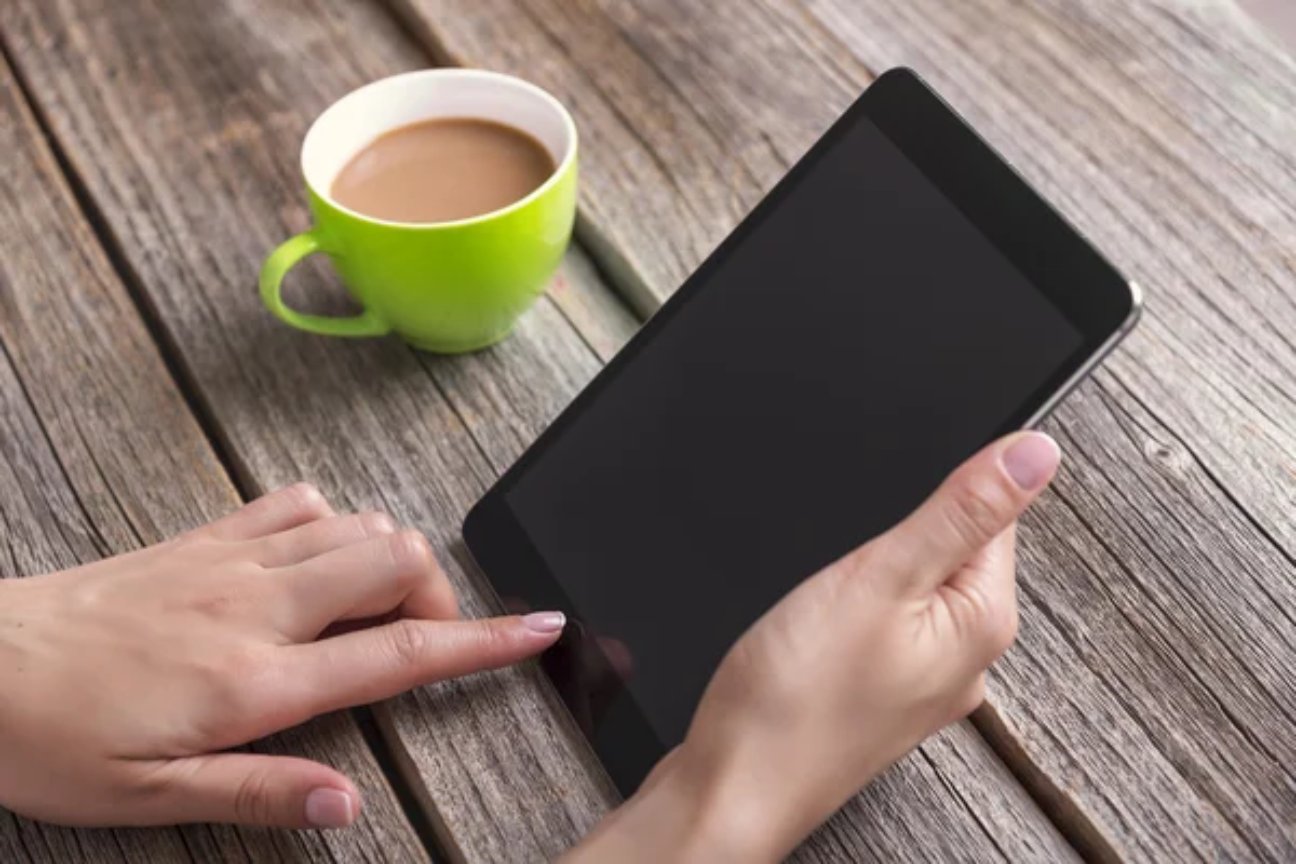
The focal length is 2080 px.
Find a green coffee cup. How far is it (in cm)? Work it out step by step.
Position in the image: (433, 255)
Edges: (309, 331), (558, 102)
Apparent span = sqrt((558 - 309)^2 + (331 - 102)^2) = 338 px
True span ≈ 10.5 cm
Distance = focal length * true span / apparent span = 2080 * 10.5 / 338 = 64.6 cm
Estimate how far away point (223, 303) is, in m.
0.694
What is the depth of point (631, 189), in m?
0.721
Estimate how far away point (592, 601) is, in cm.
58.2
